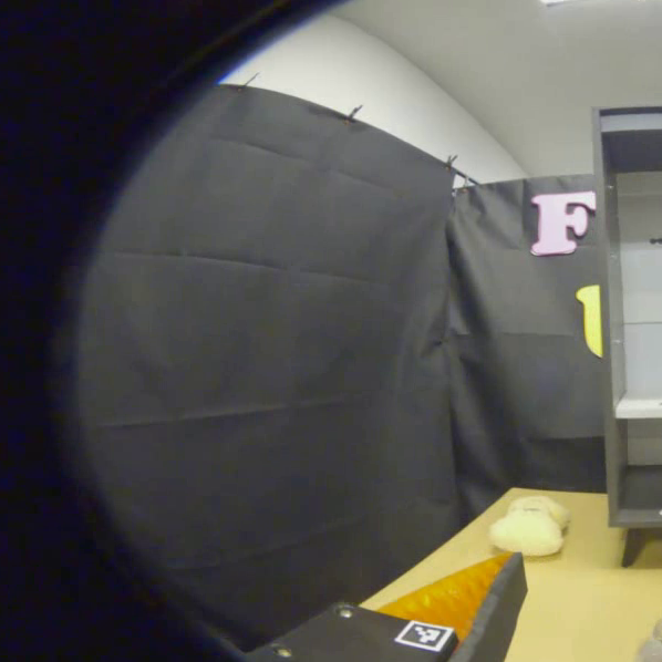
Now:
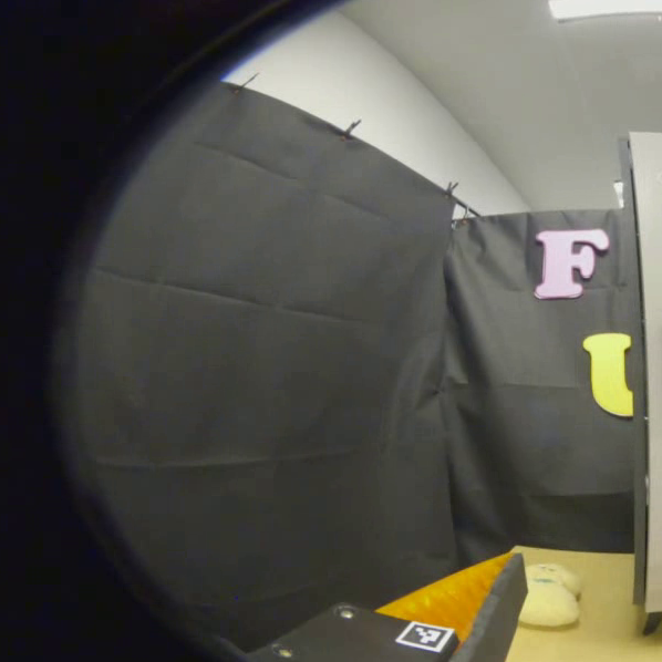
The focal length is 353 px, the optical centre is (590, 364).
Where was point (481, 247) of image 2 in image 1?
[480, 211]
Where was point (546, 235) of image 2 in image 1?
[541, 198]
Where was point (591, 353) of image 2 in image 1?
[584, 303]
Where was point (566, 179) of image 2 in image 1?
[566, 150]
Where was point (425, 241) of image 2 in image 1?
[428, 208]
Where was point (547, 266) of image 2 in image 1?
[543, 226]
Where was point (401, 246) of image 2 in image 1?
[404, 213]
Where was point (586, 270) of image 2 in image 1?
[579, 229]
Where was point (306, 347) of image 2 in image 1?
[319, 303]
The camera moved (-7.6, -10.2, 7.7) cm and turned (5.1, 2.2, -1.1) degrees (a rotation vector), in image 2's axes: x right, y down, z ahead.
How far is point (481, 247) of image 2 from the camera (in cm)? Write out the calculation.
Match in image 1: (480, 211)
Lens distortion: too large to triangulate
Estimated depth ≈ 144.8 cm
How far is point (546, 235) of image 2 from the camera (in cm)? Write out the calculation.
Match in image 1: (541, 198)
Lens distortion: too large to triangulate
Estimated depth ≈ 145.8 cm
